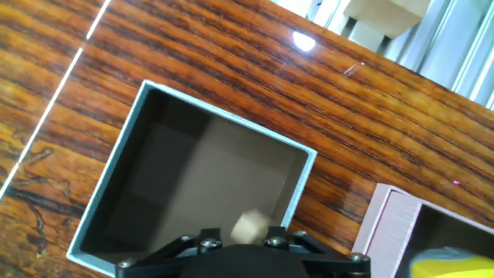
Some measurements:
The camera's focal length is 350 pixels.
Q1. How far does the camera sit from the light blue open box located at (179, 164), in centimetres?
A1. 33.3cm

